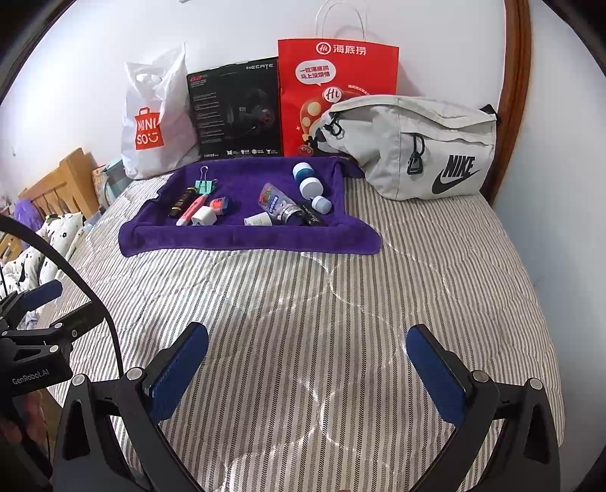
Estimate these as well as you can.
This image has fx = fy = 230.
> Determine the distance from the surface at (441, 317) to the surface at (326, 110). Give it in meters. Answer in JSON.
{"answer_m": 0.381}
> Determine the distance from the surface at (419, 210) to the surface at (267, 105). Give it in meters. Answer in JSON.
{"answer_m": 0.364}
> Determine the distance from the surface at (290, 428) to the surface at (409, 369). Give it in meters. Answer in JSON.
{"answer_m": 0.126}
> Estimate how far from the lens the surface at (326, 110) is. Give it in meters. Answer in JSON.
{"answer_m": 0.363}
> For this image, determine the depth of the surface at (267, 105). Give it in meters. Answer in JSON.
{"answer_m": 0.403}
